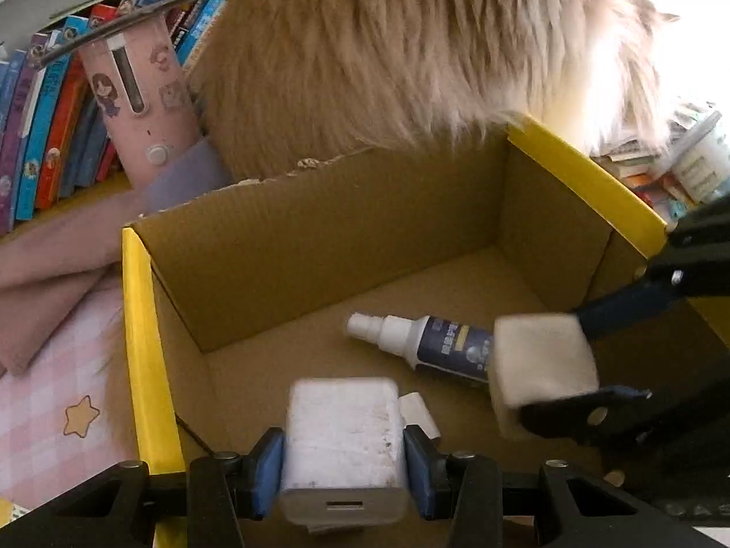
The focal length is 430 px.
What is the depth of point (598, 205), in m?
0.20
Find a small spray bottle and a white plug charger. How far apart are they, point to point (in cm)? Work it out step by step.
Small spray bottle: at (427, 340), depth ≈ 23.9 cm
White plug charger: at (343, 442), depth ≈ 13.4 cm
Difference across the image ≈ 5.5 cm
Depth difference = 23.9 − 13.4 = 10.5 cm
Straight-line distance = √(difference across the image² + depth difference²) = √(5.5² + 10.5²) = 11.9 cm
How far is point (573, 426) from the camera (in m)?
0.14
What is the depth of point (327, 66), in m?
0.21
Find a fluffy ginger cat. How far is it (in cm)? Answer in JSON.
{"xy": [404, 36], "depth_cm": 19.7}
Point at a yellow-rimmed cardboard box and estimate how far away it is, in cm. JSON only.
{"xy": [141, 338], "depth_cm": 15.6}
